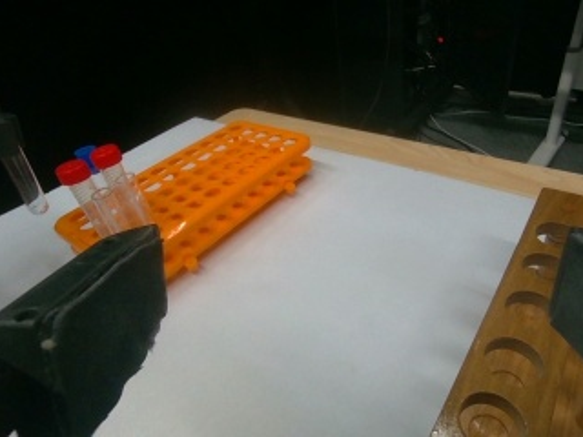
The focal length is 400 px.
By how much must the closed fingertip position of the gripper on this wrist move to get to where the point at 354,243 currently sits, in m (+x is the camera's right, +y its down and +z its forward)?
(0.042, 0.016, 0.246)

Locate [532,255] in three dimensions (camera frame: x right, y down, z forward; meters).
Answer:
(0.127, 0.020, 0.199)

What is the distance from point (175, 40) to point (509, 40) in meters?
1.162

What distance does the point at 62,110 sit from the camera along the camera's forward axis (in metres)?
0.999

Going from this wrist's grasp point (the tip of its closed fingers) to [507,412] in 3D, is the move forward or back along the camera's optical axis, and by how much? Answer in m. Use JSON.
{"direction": "forward", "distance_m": 0.032}

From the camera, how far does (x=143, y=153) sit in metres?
0.587

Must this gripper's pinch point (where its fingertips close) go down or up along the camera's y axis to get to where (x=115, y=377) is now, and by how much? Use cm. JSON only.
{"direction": "down", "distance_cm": 2.2}

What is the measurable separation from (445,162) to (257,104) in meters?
1.337

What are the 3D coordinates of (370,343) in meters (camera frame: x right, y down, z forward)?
(0.055, 0.087, 0.273)

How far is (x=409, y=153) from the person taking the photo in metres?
0.506

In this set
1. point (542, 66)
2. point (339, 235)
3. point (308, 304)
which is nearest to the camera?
point (308, 304)

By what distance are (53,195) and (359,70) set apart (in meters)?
1.267

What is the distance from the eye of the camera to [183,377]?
10.92 inches

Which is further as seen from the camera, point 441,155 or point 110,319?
point 441,155

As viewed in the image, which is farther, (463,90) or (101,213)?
(463,90)

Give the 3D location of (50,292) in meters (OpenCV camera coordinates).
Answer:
(-0.038, 0.012, 0.065)

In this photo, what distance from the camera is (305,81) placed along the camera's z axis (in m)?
1.634

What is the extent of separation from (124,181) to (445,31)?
1.988 metres

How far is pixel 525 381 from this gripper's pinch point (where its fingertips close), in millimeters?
104

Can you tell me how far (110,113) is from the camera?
110.9 cm

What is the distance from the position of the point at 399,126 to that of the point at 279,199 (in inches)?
54.14

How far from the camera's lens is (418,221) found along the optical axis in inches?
14.43

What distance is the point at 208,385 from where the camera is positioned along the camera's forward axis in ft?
0.884

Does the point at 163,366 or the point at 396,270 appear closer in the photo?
the point at 163,366

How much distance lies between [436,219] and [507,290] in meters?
0.185

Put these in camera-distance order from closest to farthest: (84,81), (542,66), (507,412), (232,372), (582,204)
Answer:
1. (507,412)
2. (582,204)
3. (232,372)
4. (84,81)
5. (542,66)

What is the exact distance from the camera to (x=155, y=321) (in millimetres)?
86
